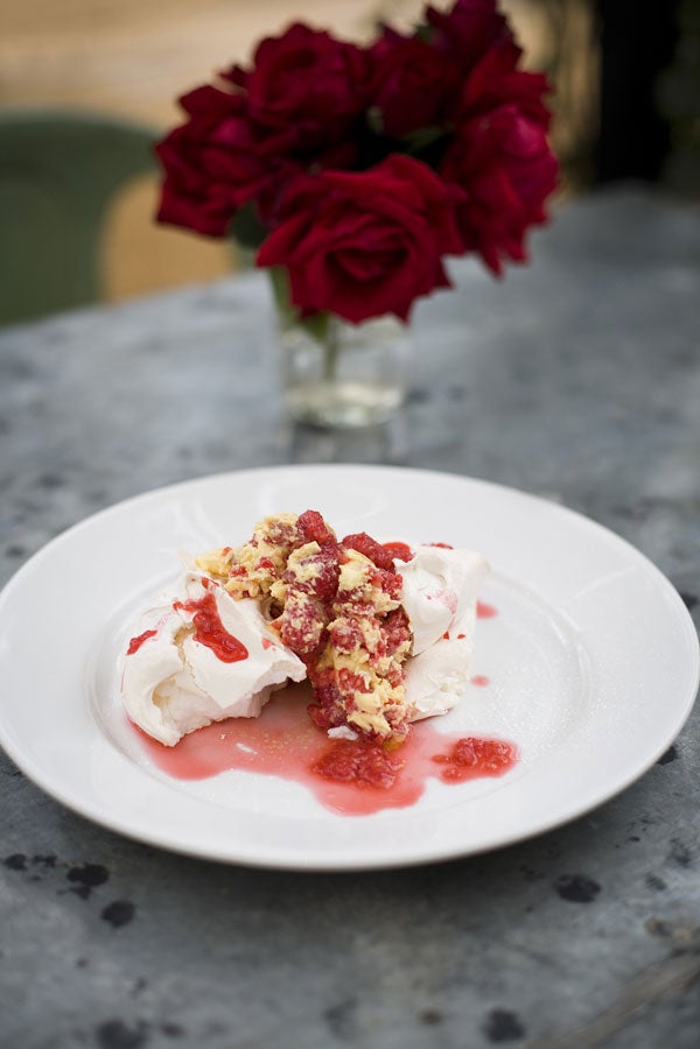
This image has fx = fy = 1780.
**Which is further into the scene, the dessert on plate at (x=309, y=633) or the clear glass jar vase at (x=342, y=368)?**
clear glass jar vase

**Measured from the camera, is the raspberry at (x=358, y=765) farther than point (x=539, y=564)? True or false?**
false

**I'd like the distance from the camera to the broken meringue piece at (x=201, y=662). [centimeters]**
67.3

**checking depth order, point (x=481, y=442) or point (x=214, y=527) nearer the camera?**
point (x=214, y=527)

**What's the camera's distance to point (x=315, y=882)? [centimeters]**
63.2

